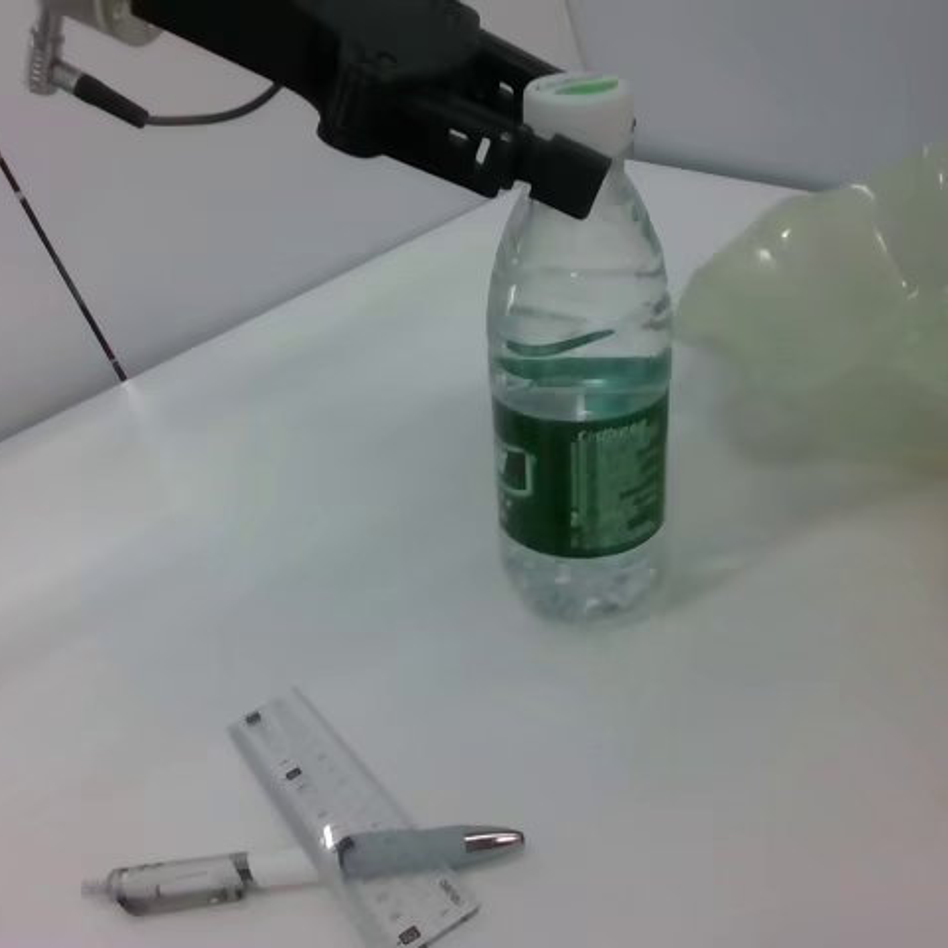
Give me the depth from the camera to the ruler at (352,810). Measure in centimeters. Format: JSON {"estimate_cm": 38.4}
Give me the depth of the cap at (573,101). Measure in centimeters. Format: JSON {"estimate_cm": 33.6}
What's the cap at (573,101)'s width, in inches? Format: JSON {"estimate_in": 1.3}
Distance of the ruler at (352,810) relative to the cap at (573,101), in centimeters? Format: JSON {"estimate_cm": 22.7}
